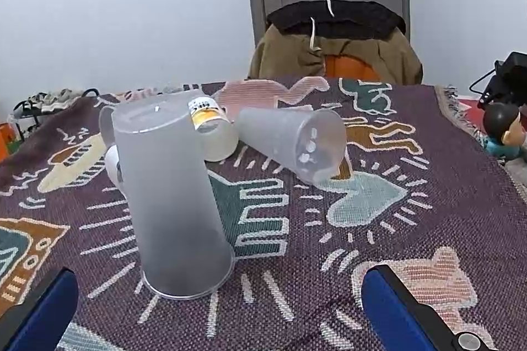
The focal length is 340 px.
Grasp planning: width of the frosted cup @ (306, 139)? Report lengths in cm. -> 6.9 cm
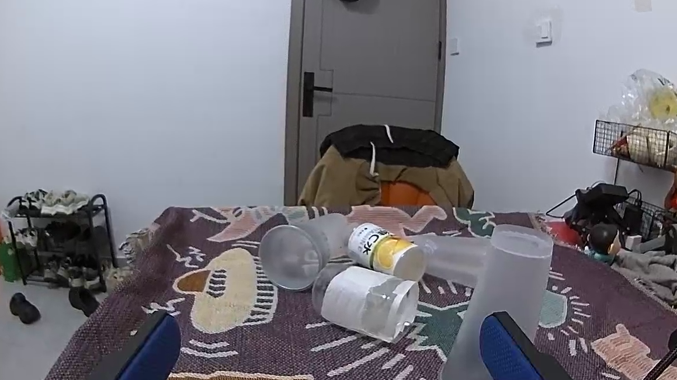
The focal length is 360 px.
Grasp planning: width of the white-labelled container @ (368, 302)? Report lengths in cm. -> 6.5 cm
